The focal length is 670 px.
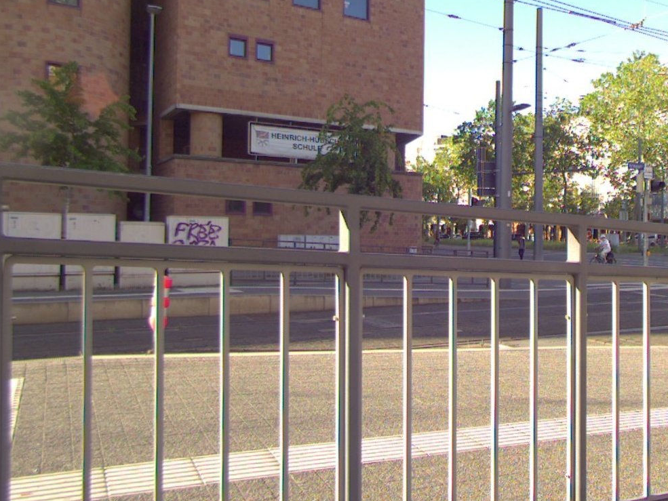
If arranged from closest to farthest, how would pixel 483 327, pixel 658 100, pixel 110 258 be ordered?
1. pixel 483 327
2. pixel 110 258
3. pixel 658 100

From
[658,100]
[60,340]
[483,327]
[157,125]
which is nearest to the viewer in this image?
[60,340]

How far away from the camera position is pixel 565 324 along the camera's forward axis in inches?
381

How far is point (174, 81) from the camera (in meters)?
29.2

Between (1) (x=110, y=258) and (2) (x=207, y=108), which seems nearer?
(1) (x=110, y=258)

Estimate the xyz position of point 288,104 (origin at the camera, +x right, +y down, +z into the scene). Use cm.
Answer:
(-200, -648, 3124)

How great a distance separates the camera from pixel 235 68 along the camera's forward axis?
30.3m

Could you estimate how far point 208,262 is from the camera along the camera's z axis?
1417 centimetres

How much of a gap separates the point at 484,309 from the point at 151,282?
647 cm

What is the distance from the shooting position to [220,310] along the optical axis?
11.4m

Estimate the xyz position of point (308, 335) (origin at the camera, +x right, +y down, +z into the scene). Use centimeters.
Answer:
(-30, 103, 870)

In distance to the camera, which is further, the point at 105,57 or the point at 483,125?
the point at 483,125

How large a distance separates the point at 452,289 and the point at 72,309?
6985 mm

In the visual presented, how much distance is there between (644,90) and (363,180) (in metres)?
54.7

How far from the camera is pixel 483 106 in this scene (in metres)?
69.8

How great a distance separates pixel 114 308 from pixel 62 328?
1037 mm

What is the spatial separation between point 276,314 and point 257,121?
20.9 m

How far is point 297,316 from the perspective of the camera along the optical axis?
11015 mm

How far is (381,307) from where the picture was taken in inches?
467

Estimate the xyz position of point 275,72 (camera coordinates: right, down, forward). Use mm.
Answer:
(-2559, -7786, 30923)

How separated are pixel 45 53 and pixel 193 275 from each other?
17.2 m

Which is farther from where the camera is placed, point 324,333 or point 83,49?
point 83,49

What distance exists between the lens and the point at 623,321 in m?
9.76
